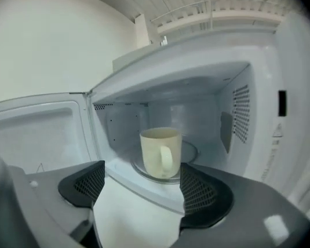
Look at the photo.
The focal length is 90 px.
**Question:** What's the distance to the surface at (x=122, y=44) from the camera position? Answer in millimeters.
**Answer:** Along the camera's viewing axis, the surface at (x=122, y=44) is 863 millimeters out.

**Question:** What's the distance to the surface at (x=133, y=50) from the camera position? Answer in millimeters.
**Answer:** Along the camera's viewing axis, the surface at (x=133, y=50) is 1071 millimeters out.

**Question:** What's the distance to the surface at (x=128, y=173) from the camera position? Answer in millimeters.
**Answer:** Along the camera's viewing axis, the surface at (x=128, y=173) is 183 millimeters out.

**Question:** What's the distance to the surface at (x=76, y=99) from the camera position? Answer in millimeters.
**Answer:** Along the camera's viewing axis, the surface at (x=76, y=99) is 146 millimeters out.

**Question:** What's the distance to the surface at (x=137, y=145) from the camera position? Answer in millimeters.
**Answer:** Along the camera's viewing axis, the surface at (x=137, y=145) is 323 millimeters out.

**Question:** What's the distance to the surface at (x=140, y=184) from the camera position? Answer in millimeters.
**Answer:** Along the camera's viewing axis, the surface at (x=140, y=184) is 150 millimeters out.

